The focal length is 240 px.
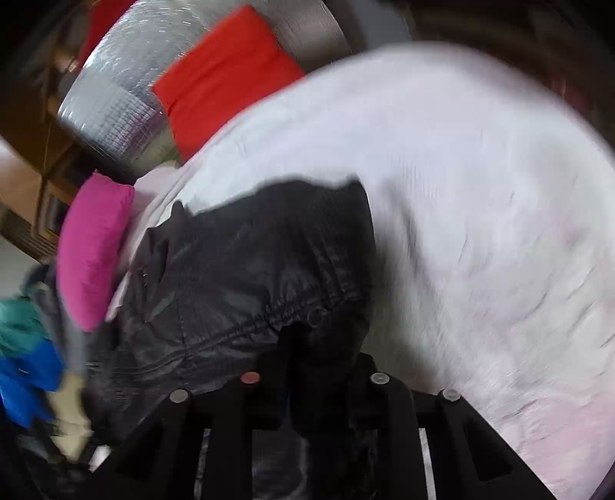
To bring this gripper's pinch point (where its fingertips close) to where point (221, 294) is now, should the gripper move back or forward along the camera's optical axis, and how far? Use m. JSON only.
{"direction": "forward", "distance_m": 0.031}

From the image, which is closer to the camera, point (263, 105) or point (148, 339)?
point (148, 339)

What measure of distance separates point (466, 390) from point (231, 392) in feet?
0.342

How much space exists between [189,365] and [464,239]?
0.681 feet

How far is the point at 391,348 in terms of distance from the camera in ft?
0.367

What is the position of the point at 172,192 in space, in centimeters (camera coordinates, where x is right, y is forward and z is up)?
(-27.5, 39.0, 15.5)

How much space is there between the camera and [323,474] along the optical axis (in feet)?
0.208

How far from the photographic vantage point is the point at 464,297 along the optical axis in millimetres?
103

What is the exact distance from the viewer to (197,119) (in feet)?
1.484

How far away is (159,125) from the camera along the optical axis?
23.60 inches

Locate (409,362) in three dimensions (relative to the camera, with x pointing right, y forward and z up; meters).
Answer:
(0.049, 0.105, -0.046)

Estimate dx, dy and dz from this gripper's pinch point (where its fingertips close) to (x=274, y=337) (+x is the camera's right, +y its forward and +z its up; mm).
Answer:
(-23, 5, -3)

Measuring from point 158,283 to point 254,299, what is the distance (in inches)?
6.40

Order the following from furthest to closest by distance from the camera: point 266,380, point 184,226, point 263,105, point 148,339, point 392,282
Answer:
point 263,105 > point 184,226 > point 148,339 > point 392,282 > point 266,380

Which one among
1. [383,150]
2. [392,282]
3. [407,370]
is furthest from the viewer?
[383,150]

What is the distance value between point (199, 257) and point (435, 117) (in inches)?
9.69

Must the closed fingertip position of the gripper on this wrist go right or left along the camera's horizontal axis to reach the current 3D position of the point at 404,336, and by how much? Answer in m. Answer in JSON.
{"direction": "right", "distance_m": 0.047}

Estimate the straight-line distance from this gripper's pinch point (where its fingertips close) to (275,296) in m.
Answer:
0.032

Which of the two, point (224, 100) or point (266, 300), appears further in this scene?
point (224, 100)

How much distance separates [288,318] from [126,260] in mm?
493

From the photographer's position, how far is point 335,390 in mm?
82

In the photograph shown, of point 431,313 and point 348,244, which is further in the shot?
point 348,244

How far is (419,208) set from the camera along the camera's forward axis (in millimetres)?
132

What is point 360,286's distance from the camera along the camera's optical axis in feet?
0.390

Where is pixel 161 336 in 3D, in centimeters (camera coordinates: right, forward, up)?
(-13.9, 18.2, -6.1)

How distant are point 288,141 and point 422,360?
24.7cm

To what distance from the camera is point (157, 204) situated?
396mm
